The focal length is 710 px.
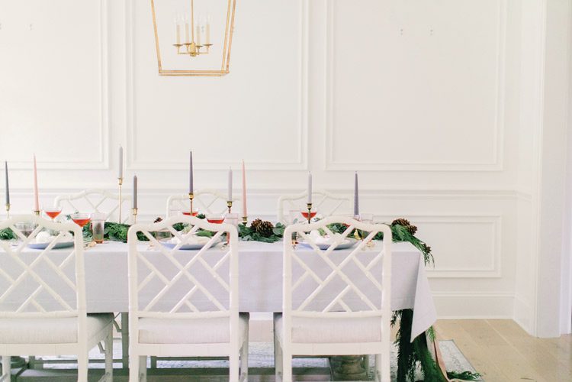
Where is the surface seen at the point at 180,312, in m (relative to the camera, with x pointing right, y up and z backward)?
(-0.46, -0.52, -3.08)

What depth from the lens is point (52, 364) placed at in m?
3.86

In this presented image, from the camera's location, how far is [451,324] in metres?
4.75

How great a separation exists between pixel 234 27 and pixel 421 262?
7.82 ft

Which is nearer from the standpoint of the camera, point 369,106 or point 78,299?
point 78,299

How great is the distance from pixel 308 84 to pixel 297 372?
82.1 inches

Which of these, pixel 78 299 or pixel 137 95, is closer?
pixel 78 299

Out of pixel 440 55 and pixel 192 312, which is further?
pixel 440 55

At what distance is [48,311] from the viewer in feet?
9.92

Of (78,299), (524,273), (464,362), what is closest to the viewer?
(78,299)

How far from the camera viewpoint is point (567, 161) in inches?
175

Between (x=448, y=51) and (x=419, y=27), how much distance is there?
0.85 ft

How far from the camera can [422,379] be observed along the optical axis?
3547 mm

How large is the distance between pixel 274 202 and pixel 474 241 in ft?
4.62

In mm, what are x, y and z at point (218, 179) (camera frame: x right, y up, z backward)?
(-459, 80, -4836)

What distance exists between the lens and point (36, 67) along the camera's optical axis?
15.7ft

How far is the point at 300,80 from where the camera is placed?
4.82 metres

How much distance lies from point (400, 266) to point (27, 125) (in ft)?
9.60

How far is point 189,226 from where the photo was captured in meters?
3.35

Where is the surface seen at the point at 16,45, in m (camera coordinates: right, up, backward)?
(-1.81, 0.98, -4.78)

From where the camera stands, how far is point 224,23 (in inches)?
189

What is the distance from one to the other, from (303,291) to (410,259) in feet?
1.62

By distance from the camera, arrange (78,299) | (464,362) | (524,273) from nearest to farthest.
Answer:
(78,299) → (464,362) → (524,273)
